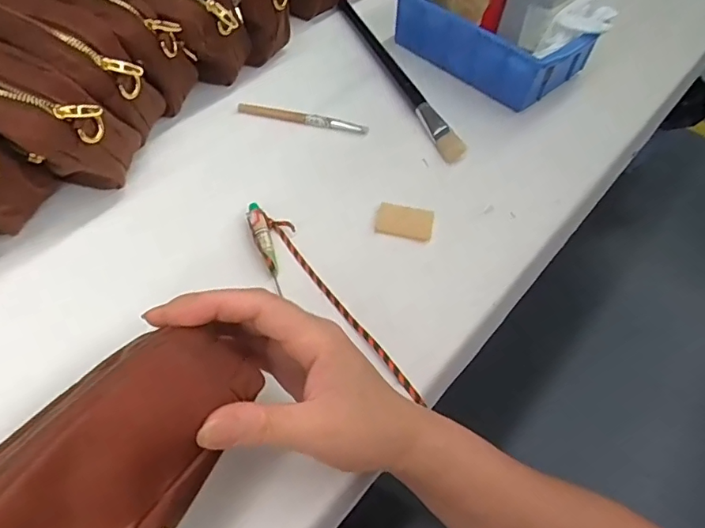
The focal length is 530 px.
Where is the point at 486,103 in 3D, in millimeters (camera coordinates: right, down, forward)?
(148, -177, 582)

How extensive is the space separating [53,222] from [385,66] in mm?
371

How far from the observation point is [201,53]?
1.633 ft

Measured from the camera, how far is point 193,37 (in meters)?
0.48

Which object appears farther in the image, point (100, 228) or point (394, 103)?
point (394, 103)

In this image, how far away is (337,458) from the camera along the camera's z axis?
25.7cm

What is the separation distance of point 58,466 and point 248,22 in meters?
0.46

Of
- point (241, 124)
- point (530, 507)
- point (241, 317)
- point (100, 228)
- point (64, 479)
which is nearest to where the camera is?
point (64, 479)

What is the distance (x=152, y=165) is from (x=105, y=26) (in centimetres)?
12.3

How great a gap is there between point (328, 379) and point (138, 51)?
341 millimetres

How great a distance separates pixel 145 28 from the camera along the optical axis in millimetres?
435

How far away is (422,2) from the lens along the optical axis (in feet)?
1.92

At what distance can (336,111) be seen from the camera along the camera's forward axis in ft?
1.77

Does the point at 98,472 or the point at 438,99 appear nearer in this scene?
the point at 98,472

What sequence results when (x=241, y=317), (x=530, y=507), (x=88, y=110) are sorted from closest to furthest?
1. (x=241, y=317)
2. (x=530, y=507)
3. (x=88, y=110)

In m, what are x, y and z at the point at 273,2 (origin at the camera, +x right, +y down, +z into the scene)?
(-0.080, -0.263, 0.530)

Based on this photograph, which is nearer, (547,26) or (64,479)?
(64,479)

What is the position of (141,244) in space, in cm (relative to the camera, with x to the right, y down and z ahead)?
(-17.8, -1.6, 44.5)

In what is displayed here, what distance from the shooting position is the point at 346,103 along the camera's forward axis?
0.54m

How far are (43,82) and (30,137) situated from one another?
0.04m

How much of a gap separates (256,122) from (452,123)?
24.2 centimetres

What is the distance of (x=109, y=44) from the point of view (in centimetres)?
40.5

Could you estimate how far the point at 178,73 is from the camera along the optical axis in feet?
1.61
